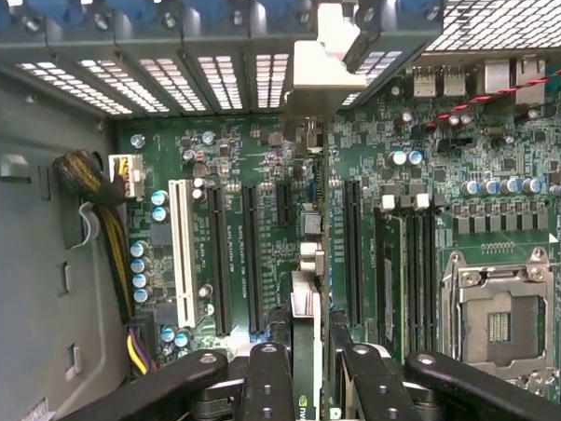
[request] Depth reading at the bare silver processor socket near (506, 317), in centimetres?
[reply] About 23.1 centimeters
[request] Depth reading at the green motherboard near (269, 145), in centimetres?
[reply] About 22.2 centimeters
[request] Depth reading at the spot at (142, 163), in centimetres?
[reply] About 21.7 centimeters
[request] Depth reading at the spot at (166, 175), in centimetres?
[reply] About 21.9 centimeters
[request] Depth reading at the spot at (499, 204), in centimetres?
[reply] About 23.0 centimeters
